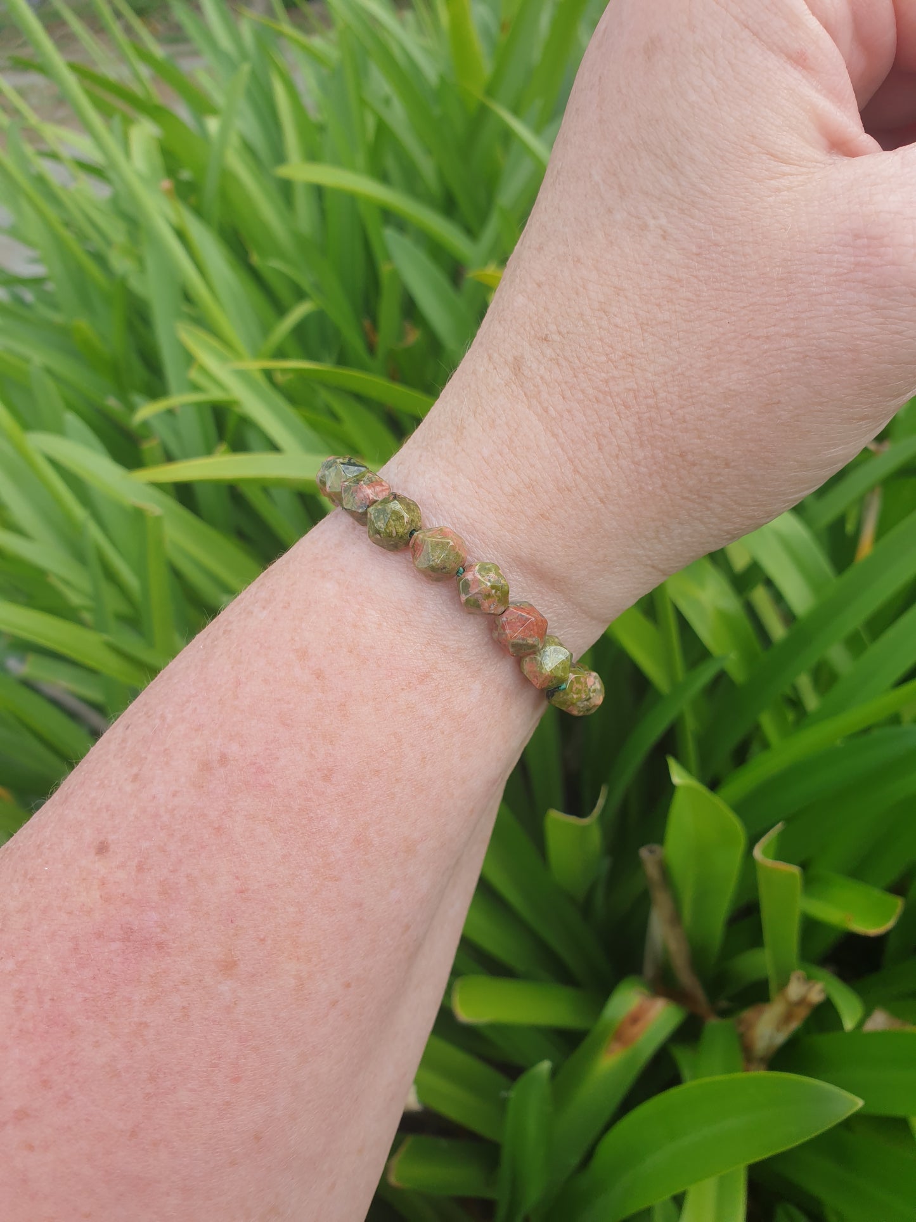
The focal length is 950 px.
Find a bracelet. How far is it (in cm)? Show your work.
Location: (469, 576)
Edges: (328, 458), (599, 702)
Apparent size = √((599 − 328)² + (702 − 458)²) = 365 px
Real size ≈ 6.3 cm
Depth = focal length × real size / apparent size = 950 × 6.3 / 365 = 16.4 cm
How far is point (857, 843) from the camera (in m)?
0.20
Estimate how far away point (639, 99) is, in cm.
15.7
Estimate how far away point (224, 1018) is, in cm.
14.3
